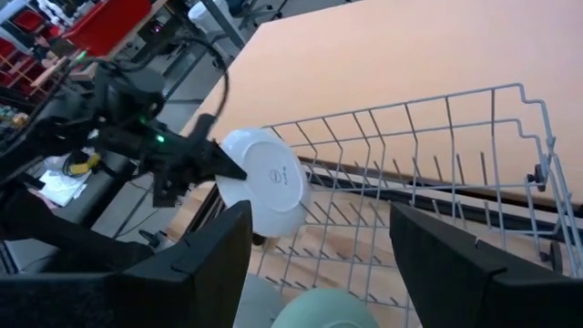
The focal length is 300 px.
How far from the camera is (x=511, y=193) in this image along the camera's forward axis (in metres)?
0.48

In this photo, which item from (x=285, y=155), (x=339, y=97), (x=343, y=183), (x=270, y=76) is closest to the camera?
(x=285, y=155)

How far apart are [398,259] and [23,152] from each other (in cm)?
52.0

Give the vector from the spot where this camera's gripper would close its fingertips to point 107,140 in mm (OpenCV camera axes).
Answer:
(-268, -52, 289)

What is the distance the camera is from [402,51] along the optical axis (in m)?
0.84

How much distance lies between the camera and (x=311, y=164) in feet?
2.47

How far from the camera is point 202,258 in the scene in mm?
64

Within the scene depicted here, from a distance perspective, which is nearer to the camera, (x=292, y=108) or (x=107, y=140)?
(x=107, y=140)

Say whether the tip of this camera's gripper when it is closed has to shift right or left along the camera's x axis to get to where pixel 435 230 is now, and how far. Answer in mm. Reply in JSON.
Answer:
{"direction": "right", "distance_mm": 27}

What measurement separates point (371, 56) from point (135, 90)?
2.377ft

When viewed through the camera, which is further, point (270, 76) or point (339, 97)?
point (270, 76)

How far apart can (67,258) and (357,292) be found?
825 millimetres

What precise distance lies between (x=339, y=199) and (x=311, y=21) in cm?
90.8

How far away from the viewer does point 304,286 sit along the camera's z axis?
56.9cm

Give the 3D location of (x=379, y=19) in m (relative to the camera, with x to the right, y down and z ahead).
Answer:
(0.282, -0.497, 0.997)

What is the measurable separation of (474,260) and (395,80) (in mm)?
796

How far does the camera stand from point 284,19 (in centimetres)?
140.5

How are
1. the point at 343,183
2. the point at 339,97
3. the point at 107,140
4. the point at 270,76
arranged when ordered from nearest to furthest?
the point at 107,140 < the point at 343,183 < the point at 339,97 < the point at 270,76

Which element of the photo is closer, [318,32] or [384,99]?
[384,99]

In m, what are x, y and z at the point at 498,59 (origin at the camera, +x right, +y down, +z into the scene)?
(0.460, -0.241, 0.663)

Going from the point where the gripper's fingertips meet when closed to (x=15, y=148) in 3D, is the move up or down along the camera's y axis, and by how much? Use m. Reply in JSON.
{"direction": "up", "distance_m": 0.041}

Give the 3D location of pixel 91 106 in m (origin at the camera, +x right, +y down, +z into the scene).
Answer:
(-0.272, -0.079, 0.387)

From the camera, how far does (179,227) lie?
85.3 centimetres

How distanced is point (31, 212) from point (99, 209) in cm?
41.9

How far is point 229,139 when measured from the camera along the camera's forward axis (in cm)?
49.6

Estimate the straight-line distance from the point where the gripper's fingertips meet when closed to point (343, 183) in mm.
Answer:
568

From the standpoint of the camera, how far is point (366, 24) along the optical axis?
40.06 inches
